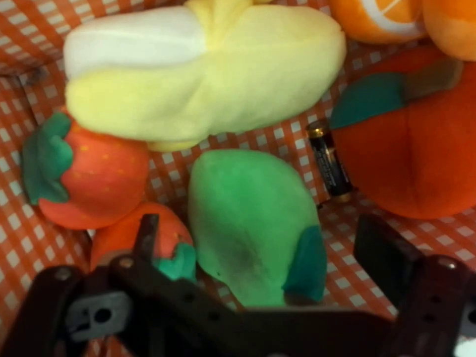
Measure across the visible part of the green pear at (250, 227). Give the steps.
Actual size ≈ 5.6 cm
Opposite edges: (191, 233), (319, 222)
Apparent size = sqrt((319 - 191)^2 + (233 - 222)^2) = 128 px
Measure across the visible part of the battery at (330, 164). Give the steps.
Actual size ≈ 4.7 cm
Opposite edges: (314, 122), (343, 198)
Apparent size = sqrt((343 - 314)^2 + (198 - 122)^2) = 81 px
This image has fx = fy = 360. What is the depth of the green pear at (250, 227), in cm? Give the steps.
Distance = focal length * actual size / apparent size = 360 * 5.6 / 128 = 15.7 cm
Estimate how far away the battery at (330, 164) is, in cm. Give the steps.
Distance = focal length * actual size / apparent size = 360 * 4.7 / 81 = 20.9 cm
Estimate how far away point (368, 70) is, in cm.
18.1
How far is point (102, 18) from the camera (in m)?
0.137
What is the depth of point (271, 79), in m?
0.140
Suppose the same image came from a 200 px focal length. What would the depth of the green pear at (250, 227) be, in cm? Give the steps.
Distance = focal length * actual size / apparent size = 200 * 5.6 / 128 = 8.8 cm
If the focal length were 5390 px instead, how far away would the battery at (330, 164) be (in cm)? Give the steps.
Distance = focal length * actual size / apparent size = 5390 * 4.7 / 81 = 312.8 cm
